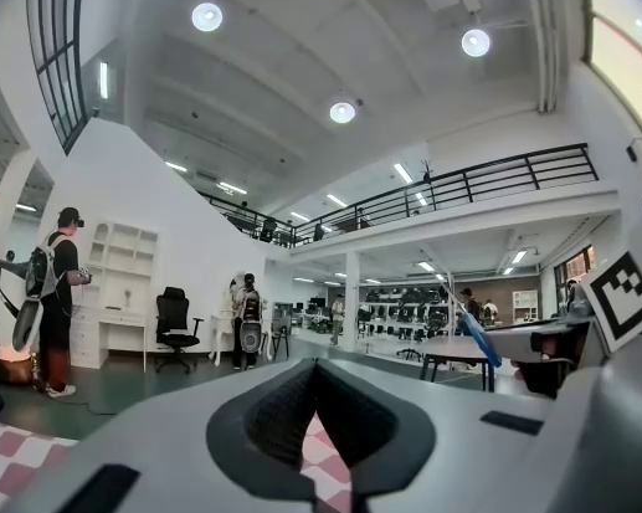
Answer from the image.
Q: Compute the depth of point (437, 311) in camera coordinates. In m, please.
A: 2.985 meters or so.
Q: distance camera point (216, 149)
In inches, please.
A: I'd estimate 185.6 inches.
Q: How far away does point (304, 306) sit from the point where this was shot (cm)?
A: 558.3 centimeters.
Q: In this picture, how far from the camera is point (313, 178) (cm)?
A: Close to 532.6 centimeters.
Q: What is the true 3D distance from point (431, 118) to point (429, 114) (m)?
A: About 0.104 meters, straight-line.
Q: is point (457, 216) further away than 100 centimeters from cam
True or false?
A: true
